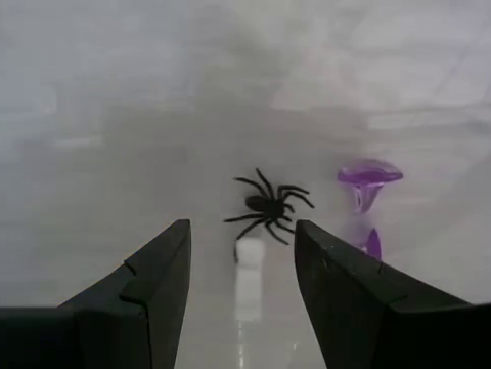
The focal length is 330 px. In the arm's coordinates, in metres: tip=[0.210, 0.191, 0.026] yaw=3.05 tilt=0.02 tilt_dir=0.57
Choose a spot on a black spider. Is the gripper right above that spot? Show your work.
Black spider: pixel (268, 206)
Spot straight below the gripper: (244, 201)
Error right in the picture ≈ 0.010 m
Error up in the picture ≈ -0.002 m
Picture right, in the arm's axes = (cos(yaw), sin(yaw)) = (cos(3.05), sin(3.05)) = (-0.996, 0.091)
Picture up, in the arm's axes = (-sin(yaw), cos(yaw)) = (-0.091, -0.996)
Move = error right * picture right + error up * picture up = 0.010 * (-0.996, 0.091) + (-0.002) * (-0.091, -0.996) = (-0.010, 0.003) m
Target = tip + move = (0.210, 0.191) + (-0.010, 0.003) = (0.200, 0.194) m
Distance to move = sqrt((-0.010)^2 + 0.003^2) = 0.010 m
Lined up (within 0.02 m)? 0.010 < 0.02, so yes
